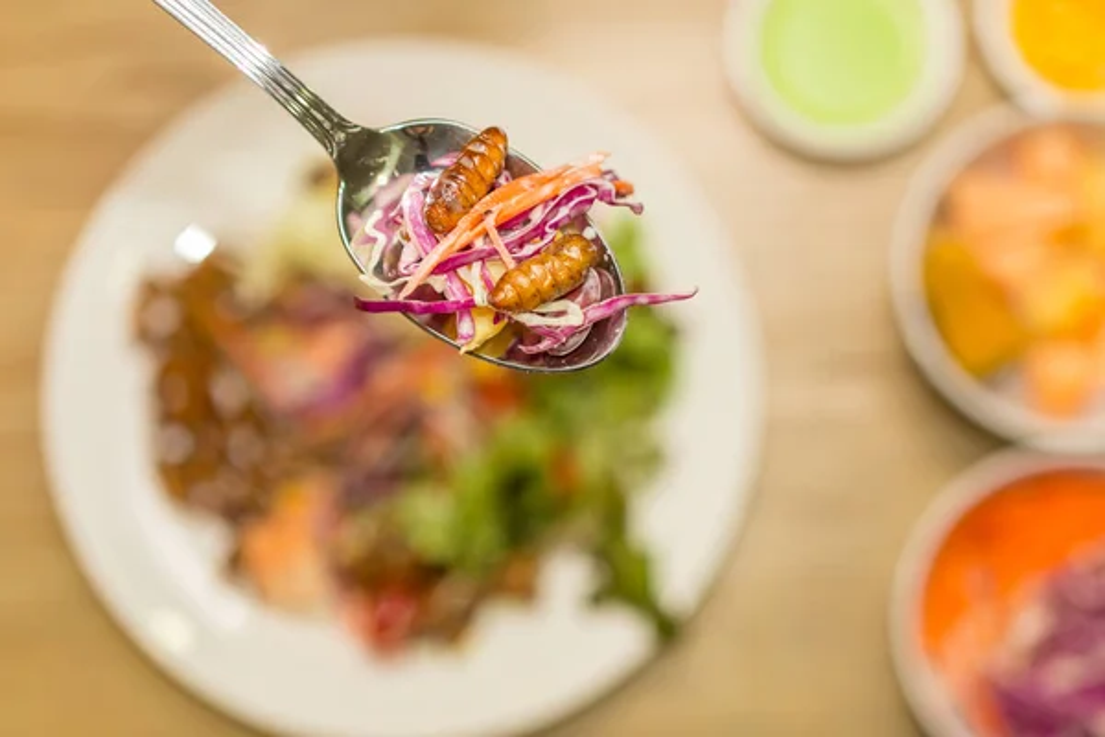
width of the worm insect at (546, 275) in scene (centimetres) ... 1.0
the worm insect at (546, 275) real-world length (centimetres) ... 2.5
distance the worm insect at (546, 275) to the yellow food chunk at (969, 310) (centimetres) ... 22.4
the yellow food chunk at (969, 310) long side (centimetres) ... 4.4
